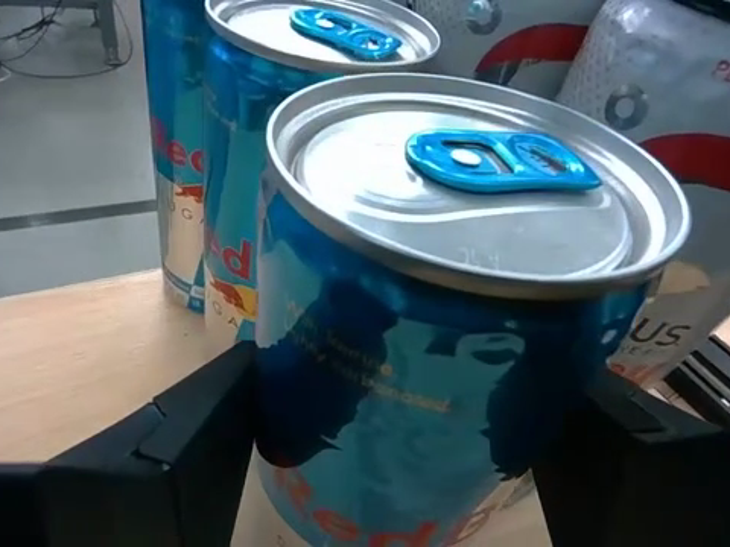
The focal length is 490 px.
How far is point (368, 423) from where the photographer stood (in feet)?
0.226

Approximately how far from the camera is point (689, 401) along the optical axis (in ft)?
1.450

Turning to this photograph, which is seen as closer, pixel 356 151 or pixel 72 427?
pixel 356 151

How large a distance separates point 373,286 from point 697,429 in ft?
0.160

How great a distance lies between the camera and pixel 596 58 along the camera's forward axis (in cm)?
9.9

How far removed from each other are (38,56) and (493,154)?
300.5 centimetres

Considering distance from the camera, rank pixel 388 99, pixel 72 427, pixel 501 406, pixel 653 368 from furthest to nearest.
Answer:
1. pixel 72 427
2. pixel 653 368
3. pixel 388 99
4. pixel 501 406

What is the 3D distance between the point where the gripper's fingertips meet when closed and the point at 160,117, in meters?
0.104

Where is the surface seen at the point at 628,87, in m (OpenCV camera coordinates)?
(0.047, -0.033, 0.092)

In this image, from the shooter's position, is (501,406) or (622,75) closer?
(501,406)

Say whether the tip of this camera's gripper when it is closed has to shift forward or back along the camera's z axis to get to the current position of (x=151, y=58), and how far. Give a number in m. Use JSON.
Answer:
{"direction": "forward", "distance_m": 0.032}

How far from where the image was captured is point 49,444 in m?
0.155

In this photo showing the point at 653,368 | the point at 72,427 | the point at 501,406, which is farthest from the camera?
the point at 72,427

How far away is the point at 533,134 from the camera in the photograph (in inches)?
3.25

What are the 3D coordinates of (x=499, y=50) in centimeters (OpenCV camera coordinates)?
(3.0, -5.1, 11.5)

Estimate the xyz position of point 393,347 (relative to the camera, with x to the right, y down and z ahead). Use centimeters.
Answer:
(0.3, 0.9, 6.0)

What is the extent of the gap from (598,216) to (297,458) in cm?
5.9

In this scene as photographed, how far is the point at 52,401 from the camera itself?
166 millimetres

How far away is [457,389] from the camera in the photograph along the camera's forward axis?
0.062m

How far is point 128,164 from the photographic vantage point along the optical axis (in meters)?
1.871

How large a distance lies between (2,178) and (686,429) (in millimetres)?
2127

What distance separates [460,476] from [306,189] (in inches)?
1.87

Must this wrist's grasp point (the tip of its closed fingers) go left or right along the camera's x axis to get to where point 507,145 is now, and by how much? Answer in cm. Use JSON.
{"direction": "right", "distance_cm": 2.1}

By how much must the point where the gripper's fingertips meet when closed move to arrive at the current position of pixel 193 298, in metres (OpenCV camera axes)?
(-0.071, -0.010, 0.088)

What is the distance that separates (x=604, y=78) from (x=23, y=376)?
200 millimetres

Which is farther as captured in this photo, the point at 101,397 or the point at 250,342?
the point at 101,397

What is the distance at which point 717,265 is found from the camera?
9.6 centimetres
